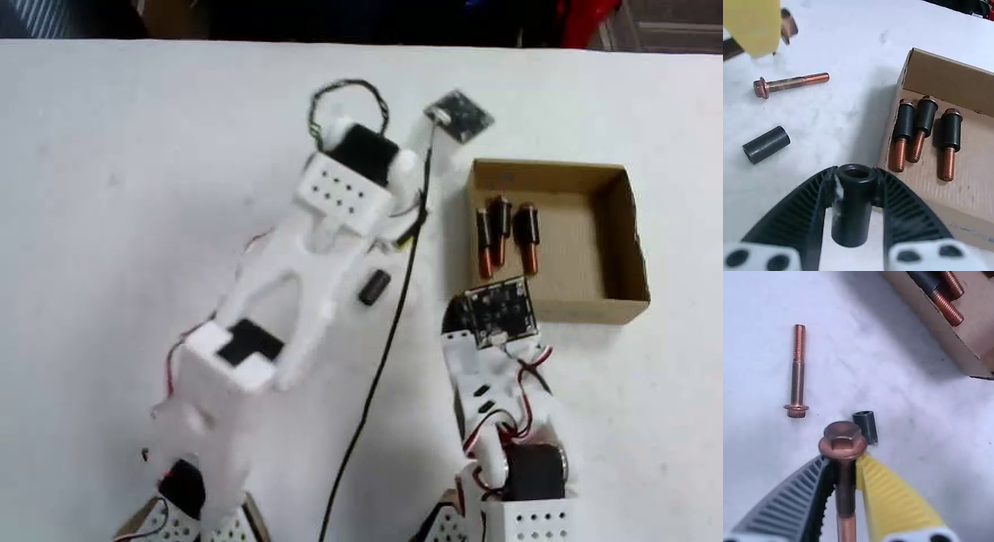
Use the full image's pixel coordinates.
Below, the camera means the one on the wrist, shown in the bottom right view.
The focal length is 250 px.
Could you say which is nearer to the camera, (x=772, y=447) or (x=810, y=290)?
(x=810, y=290)

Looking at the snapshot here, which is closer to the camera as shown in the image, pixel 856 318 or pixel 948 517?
pixel 856 318

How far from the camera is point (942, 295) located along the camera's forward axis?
0.622 feet

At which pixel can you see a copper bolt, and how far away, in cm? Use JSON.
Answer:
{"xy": [843, 487], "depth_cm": 11.5}

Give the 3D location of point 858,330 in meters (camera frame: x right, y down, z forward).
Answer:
(0.000, -0.061, 0.204)

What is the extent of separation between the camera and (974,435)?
0.217 meters

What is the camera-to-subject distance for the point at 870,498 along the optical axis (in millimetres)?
94

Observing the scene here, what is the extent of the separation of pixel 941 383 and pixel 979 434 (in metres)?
0.054

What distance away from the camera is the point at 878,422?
218 millimetres

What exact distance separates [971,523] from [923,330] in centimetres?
17.5

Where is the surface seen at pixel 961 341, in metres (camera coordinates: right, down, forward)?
(0.066, -0.042, 0.164)

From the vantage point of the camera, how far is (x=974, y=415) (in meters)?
0.214

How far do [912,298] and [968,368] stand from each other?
6.4cm

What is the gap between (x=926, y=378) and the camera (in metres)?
0.209

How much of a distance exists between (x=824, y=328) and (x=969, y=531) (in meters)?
0.218

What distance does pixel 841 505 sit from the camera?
121 millimetres

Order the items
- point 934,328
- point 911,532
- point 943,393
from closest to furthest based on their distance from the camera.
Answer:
point 911,532
point 934,328
point 943,393

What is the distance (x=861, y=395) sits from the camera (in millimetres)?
214
